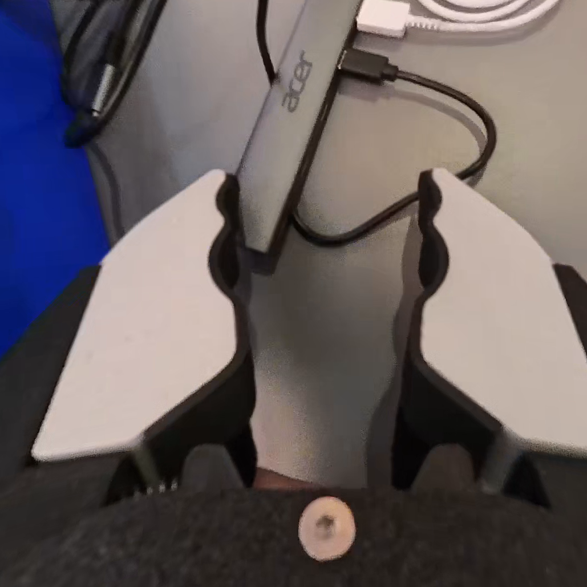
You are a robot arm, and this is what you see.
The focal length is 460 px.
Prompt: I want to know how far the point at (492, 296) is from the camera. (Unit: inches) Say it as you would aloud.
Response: Three inches.

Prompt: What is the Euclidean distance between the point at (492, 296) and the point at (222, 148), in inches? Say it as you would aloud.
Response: Five inches.

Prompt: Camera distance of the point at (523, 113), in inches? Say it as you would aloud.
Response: Six inches.

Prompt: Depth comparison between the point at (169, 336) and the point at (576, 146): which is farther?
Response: The point at (576, 146).

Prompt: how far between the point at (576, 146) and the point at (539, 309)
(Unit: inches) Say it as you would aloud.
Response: Four inches.

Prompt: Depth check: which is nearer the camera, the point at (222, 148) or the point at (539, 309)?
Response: The point at (539, 309).

